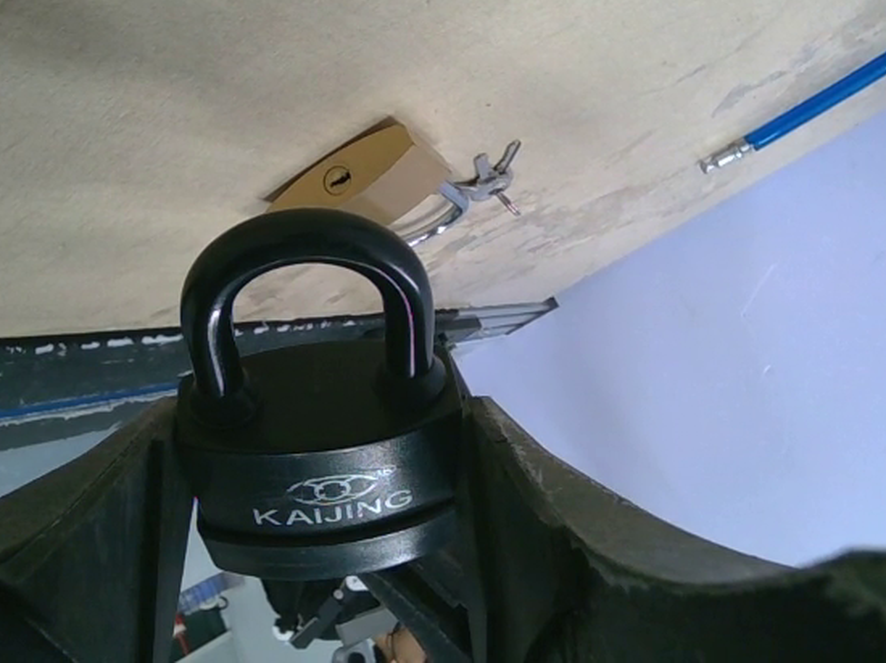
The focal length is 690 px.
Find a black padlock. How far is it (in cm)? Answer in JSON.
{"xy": [314, 428], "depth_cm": 12.5}
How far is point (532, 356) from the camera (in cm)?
83.5
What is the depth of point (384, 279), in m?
0.12
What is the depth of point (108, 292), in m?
0.25
